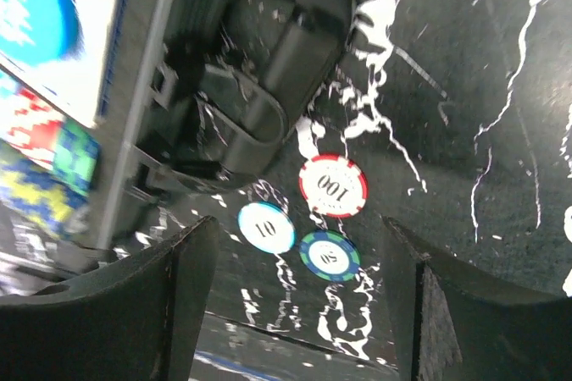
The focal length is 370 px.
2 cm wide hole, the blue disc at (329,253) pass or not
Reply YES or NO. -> NO
